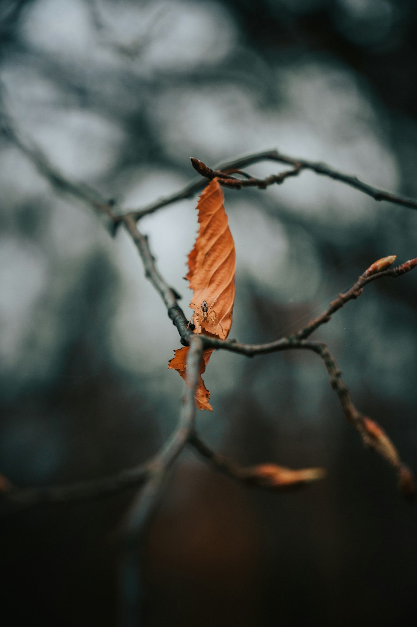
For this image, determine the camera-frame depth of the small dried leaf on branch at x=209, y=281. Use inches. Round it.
It's roughly 6 in from the lens.
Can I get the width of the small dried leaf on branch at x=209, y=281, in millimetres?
15 mm wide.
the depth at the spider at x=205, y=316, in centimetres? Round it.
It's 14 cm away.
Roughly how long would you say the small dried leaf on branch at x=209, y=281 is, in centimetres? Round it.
It's 7 cm long.
